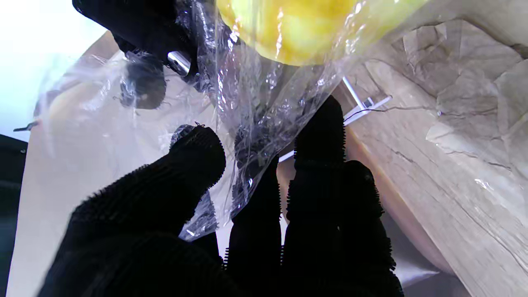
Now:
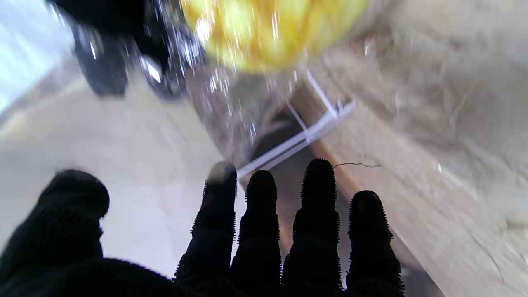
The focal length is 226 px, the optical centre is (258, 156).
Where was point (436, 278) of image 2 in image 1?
[468, 284]
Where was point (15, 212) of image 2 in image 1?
[63, 188]
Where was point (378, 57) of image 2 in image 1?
[419, 52]
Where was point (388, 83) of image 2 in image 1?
[429, 82]
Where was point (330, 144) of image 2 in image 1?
[360, 134]
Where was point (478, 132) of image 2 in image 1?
out of view
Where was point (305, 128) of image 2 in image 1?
hidden
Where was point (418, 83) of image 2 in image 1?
[466, 88]
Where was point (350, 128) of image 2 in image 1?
[381, 121]
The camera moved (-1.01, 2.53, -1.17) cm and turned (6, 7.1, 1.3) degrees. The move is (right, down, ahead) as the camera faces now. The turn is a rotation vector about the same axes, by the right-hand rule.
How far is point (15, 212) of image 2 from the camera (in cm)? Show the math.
Match in image 1: (63, 188)
Lens distortion: too large to triangulate
Depth: about 60.4 cm
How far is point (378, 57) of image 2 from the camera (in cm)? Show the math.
Match in image 1: (419, 52)
Lens distortion: small
Without the rotation = (419, 52) rotated by (-6, -7.1, -1.3) degrees = (373, 83)
Parallax in y = 83 - 57 = 26 px
Pixels from centre = 83 - 156 = -73 px
Depth = (focal length * move down - pixels from centre * move ahead) / parallax = (226 * 2.53 - (-73) * (-1.17)) / 26 = (571.78 - 85.41) / 26 = 486.37 / 26 = 18.7 cm
